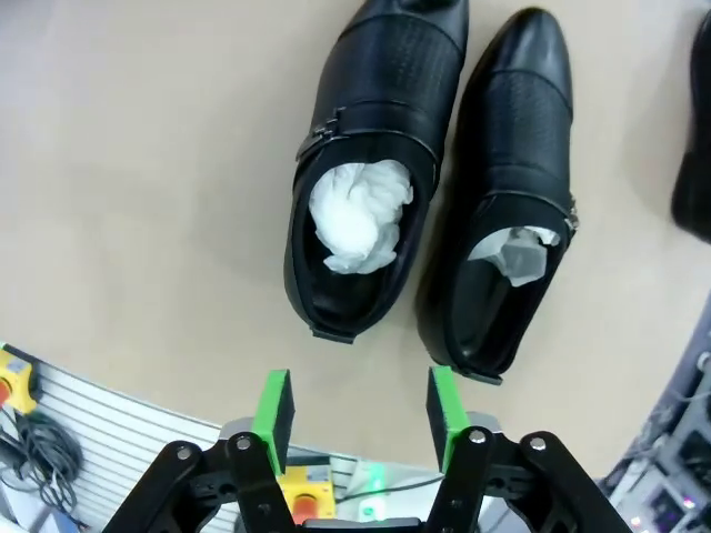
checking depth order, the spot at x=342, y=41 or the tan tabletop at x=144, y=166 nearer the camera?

The spot at x=342, y=41.

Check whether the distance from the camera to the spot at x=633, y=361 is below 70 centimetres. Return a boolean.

True

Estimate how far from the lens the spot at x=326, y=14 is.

25.1 centimetres.

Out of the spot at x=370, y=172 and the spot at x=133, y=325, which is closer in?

The spot at x=370, y=172.

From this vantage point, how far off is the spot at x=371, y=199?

22.8 centimetres.

